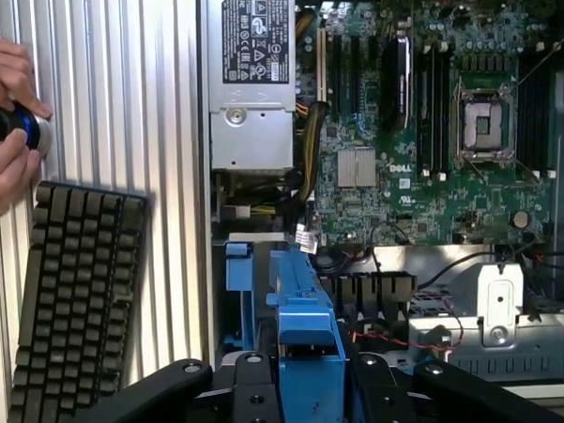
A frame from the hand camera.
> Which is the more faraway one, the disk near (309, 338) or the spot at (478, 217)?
The spot at (478, 217)
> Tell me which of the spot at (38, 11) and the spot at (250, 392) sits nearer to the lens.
The spot at (250, 392)
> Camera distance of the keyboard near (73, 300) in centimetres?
41.8 centimeters
